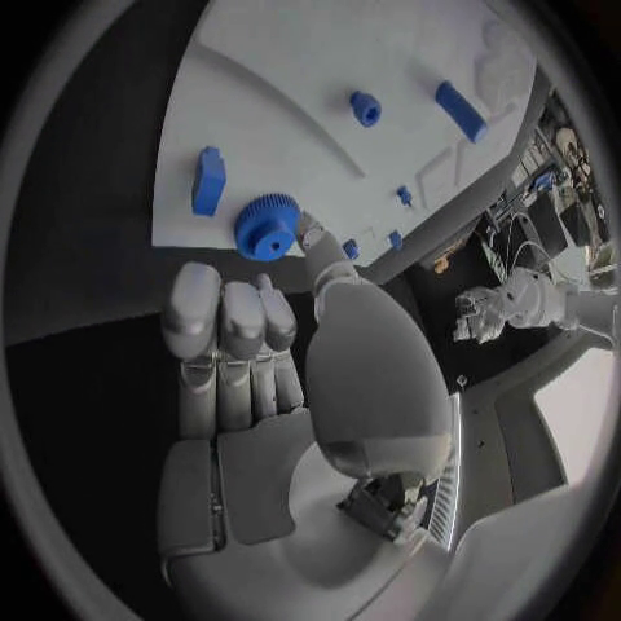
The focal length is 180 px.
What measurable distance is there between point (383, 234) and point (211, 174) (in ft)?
0.918

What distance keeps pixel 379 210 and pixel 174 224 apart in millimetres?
224

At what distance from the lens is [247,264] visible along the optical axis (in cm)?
19.8

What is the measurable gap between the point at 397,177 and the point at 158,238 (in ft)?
0.758

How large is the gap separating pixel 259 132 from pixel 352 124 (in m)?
0.058

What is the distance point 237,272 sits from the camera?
0.656 feet

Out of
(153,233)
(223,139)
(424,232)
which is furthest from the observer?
(424,232)

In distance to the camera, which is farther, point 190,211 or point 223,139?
point 190,211

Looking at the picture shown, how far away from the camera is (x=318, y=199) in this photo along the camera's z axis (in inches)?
5.82

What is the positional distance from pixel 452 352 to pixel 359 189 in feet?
10.138

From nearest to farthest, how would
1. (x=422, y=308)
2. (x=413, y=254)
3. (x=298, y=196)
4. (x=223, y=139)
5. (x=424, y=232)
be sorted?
1. (x=223, y=139)
2. (x=298, y=196)
3. (x=424, y=232)
4. (x=413, y=254)
5. (x=422, y=308)

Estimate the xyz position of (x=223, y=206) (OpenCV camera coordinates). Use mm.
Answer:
(-60, -61, 111)

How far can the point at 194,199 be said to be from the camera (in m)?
0.070

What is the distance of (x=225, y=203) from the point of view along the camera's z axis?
11.0 cm

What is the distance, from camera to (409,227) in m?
0.285

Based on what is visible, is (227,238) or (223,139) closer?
(223,139)

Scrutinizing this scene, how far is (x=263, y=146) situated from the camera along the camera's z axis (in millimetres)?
86

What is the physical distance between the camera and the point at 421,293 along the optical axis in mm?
2448

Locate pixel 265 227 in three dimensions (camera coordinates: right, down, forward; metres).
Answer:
(-0.031, -0.053, 0.130)

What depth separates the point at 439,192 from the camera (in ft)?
0.625

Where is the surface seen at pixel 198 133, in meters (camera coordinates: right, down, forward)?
(-0.056, -0.074, 0.063)

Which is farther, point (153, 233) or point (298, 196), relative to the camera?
point (298, 196)

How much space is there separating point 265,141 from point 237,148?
17 mm
